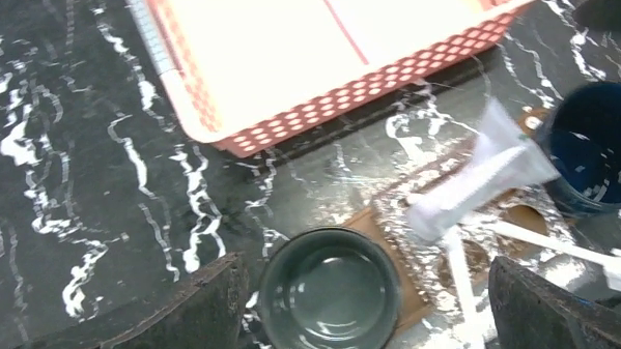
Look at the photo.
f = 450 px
Compute the distance between the fingertips and the grey cup at x=328, y=295. I need it in centimetres.
21.4 cm in a straight line.
Which direction, left or right, aligns the end effector with the white toothpaste tube at x=475, y=183?
That's right.
How much more must the gripper move forward for its fingers to be level with the white toothpaste tube at x=475, y=183? I need it in centimetres.
6.4 cm more.
